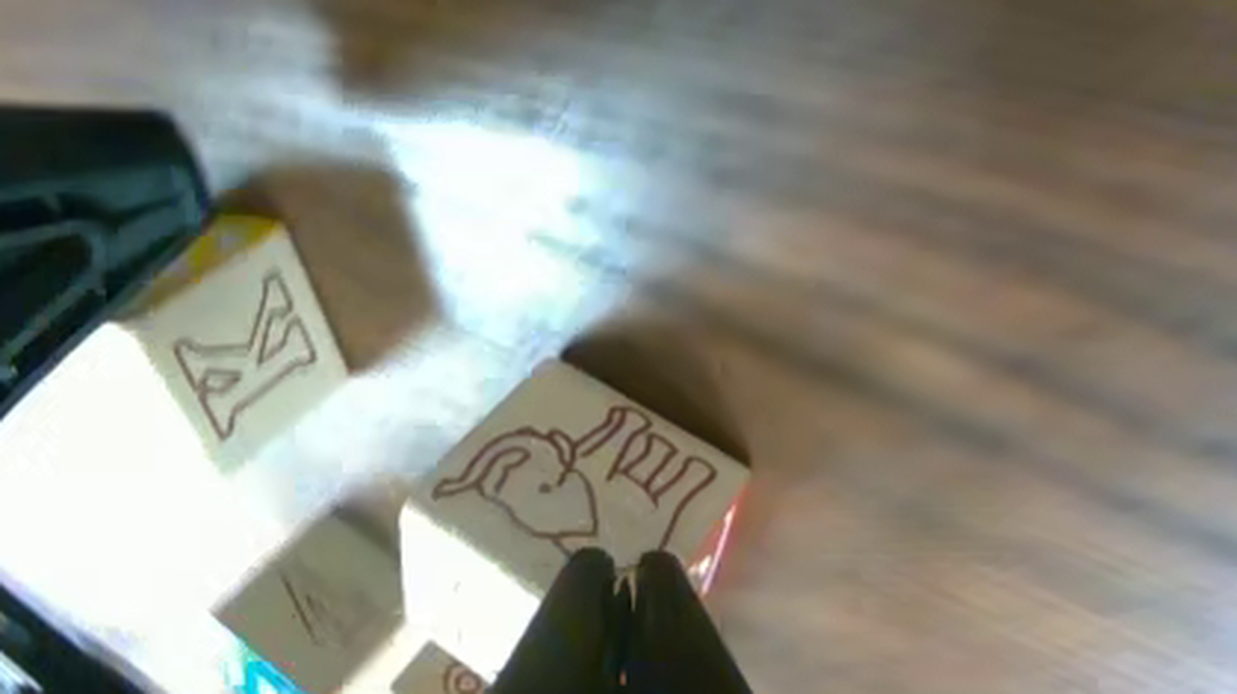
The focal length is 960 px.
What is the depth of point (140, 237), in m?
0.118
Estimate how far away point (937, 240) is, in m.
0.088
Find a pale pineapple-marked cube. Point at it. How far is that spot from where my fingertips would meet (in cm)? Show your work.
Where the fingertips would meet: pixel (615, 596), depth ≈ 9.5 cm
Pale pineapple-marked cube: pixel (228, 326), depth ≈ 14.1 cm
Forward = object depth − fingertip depth = 14.1 − 9.5 = 4.6 cm
Right of the fingertips ≈ -5.7 cm
Down from the fingertips ≈ -2.3 cm
Total distance = √(forward² + right² + down²) = √(4.6² + (-5.7)² + (-2.3)²) = 7.7 cm
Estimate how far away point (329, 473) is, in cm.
18.6
